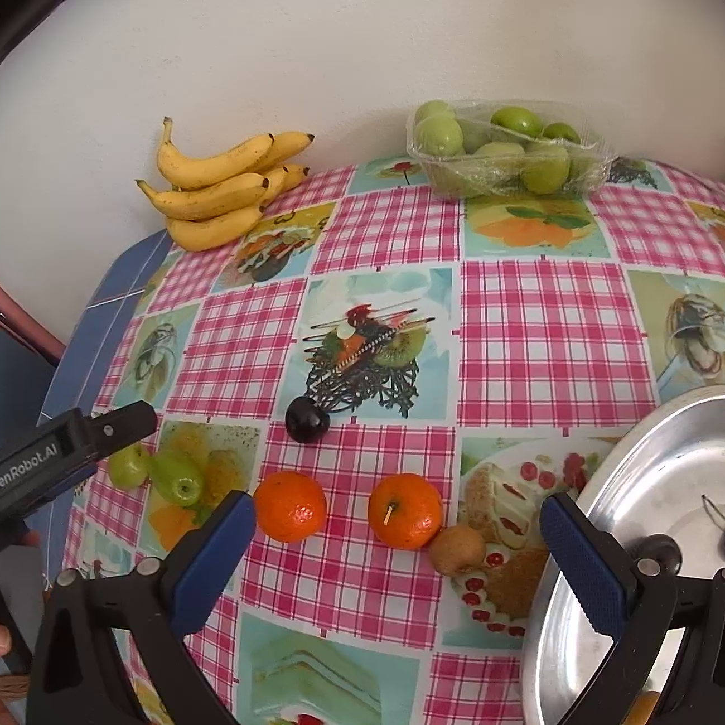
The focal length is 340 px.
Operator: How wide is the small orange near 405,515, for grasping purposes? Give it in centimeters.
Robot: About 3.5 cm, judging by the image.
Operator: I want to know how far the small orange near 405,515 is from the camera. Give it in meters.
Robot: It's roughly 0.148 m from the lens.
